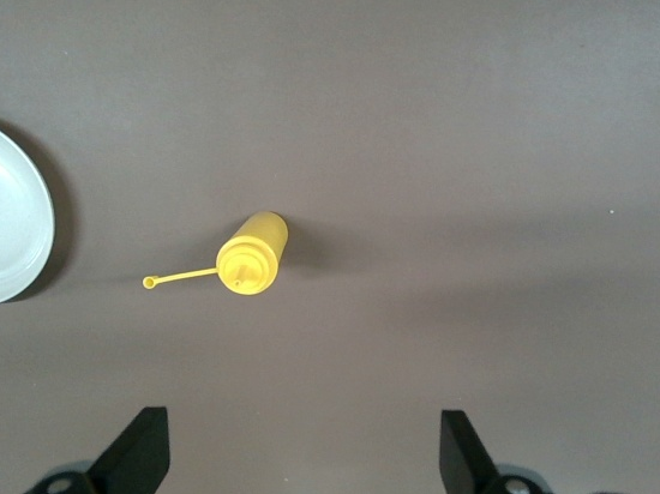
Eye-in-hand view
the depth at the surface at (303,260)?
~50.5cm
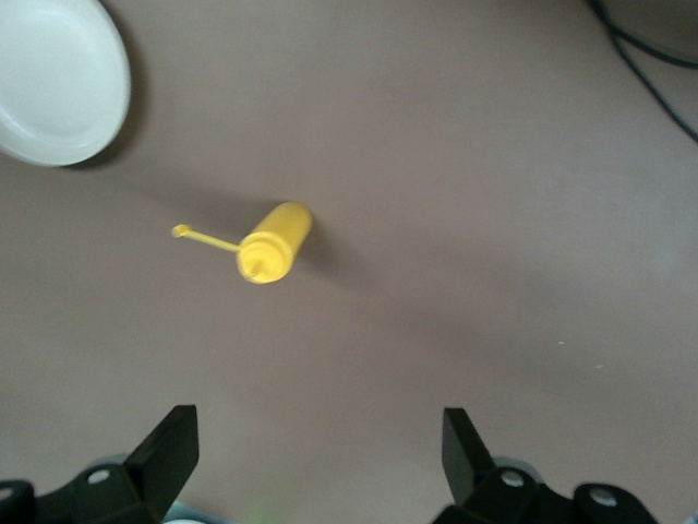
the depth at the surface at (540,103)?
~45.0cm
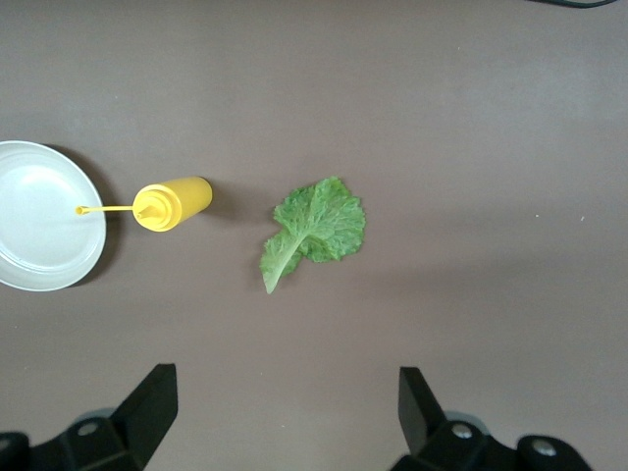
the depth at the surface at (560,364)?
~57.6cm
